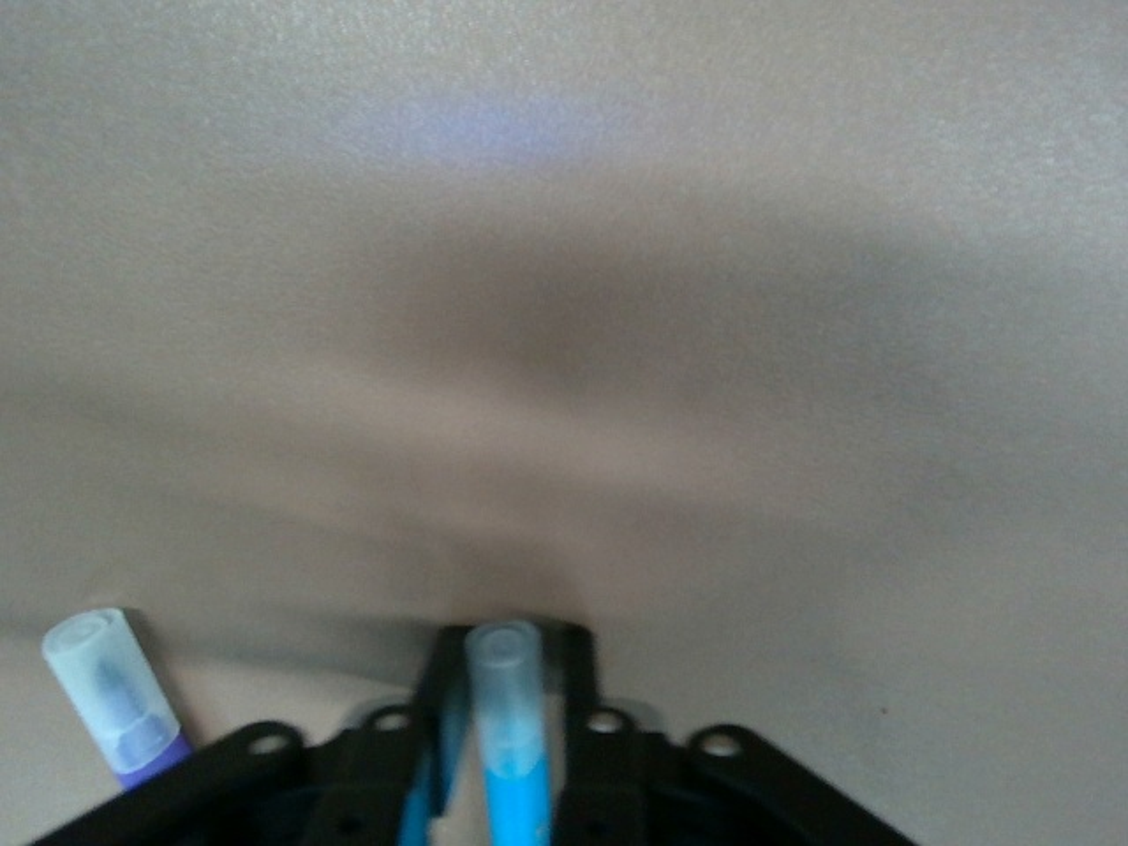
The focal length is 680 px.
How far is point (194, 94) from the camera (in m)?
0.112
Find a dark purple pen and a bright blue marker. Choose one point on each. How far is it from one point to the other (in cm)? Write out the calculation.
Dark purple pen: pixel (111, 695), depth ≈ 15.1 cm
Bright blue marker: pixel (508, 741), depth ≈ 14.3 cm
Gap in the image plane ≈ 8.9 cm
Depth gap = 15.1 − 14.3 = 0.8 cm
Distance = √(gap in the image plane² + depth gap²) = √(8.9² + 0.8²) = 8.9 cm
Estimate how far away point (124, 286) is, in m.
0.124
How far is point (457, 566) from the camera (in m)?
0.148
